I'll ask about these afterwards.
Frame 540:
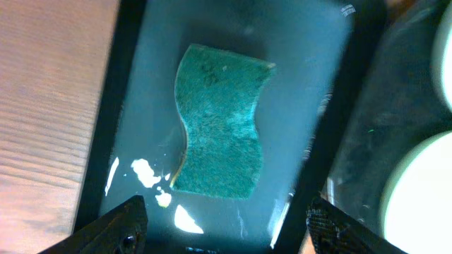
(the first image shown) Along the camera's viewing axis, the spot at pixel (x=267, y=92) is 20.7 centimetres out.
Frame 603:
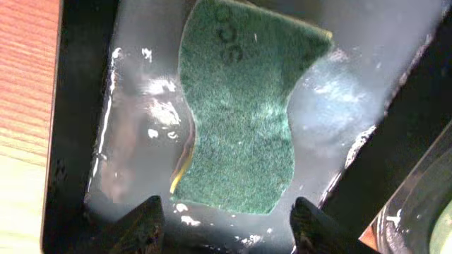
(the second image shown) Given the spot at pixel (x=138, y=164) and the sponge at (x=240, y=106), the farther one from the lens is the spot at pixel (x=138, y=164).
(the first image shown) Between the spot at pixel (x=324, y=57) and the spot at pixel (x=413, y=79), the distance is 9.9 centimetres.
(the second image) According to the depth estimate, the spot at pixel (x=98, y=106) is 13.8 centimetres from the camera.
